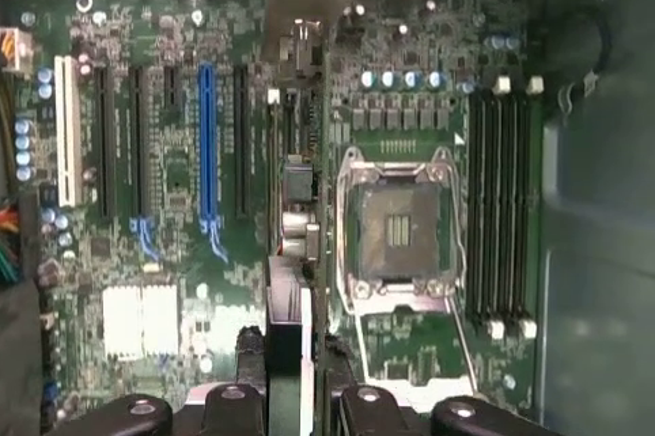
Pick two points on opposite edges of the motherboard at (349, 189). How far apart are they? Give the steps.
Actual size ≈ 30.5 cm
Edge pixels: (40, 199), (538, 184)
Apparent size = √((538 - 40)² + (199 - 184)²) = 498 px
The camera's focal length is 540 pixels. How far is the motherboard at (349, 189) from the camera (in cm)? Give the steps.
Depth = focal length × actual size / apparent size = 540 × 30.5 / 498 = 33.1 cm
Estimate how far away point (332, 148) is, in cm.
32.7
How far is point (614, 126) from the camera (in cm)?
26.8
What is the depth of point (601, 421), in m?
0.278
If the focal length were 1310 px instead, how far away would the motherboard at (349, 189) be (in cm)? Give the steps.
Depth = focal length × actual size / apparent size = 1310 × 30.5 / 498 = 80.2 cm
